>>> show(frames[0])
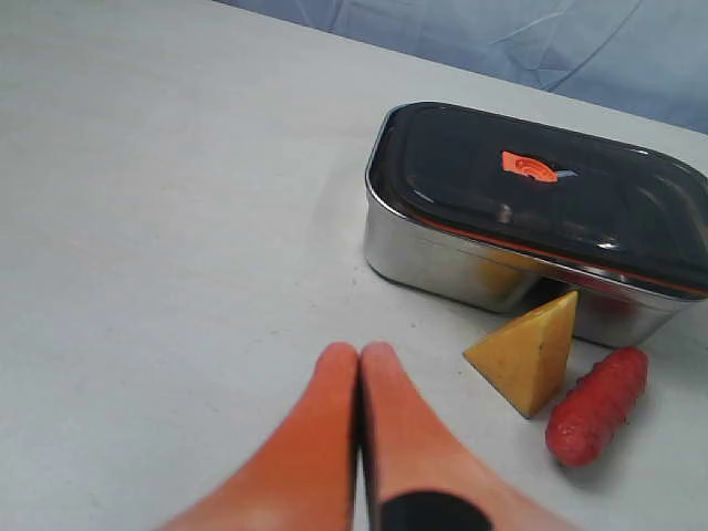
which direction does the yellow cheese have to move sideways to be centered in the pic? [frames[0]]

left

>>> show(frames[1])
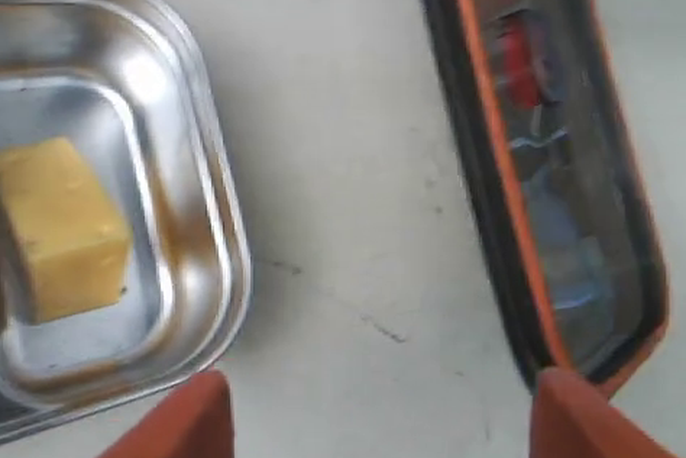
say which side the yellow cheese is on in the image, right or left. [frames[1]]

left

